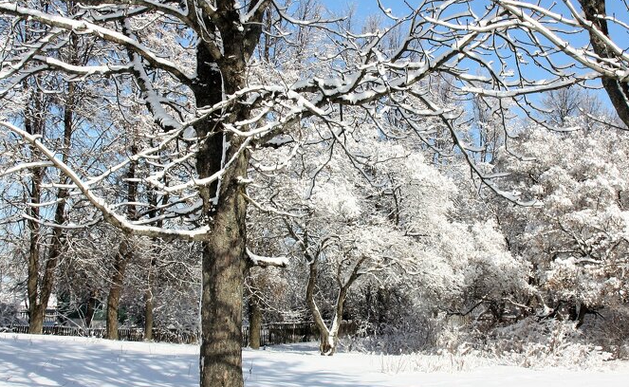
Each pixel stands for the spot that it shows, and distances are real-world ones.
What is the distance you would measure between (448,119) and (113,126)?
12.5 meters

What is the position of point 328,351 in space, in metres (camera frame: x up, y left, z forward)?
(-4.14, -0.39, 18.03)

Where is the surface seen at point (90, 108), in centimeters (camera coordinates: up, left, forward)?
(203, 533, 1639)

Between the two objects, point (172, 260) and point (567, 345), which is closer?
point (567, 345)

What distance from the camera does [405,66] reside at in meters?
5.30

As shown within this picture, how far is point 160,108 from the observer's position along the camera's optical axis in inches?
231

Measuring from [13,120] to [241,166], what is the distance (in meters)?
12.3

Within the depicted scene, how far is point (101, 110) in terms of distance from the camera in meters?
16.4

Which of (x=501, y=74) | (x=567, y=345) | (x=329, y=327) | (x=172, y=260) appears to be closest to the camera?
(x=501, y=74)

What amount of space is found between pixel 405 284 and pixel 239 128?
14801 millimetres

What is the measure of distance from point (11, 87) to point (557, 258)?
13673 millimetres

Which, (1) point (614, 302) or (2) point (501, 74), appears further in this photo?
(1) point (614, 302)

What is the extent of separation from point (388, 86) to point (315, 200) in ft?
39.1

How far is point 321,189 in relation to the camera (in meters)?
17.1

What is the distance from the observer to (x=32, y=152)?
15.6 metres

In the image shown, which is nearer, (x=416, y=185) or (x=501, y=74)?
(x=501, y=74)

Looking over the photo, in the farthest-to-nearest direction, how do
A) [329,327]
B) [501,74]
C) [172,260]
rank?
[329,327] → [172,260] → [501,74]

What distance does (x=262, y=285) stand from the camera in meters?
20.5

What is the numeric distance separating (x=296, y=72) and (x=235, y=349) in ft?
47.9

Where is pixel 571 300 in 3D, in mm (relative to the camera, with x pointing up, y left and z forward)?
(-2925, -7061, 18543)

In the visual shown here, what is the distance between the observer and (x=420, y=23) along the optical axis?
5.37 meters

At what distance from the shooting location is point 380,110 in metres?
6.07

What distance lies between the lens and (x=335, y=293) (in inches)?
911
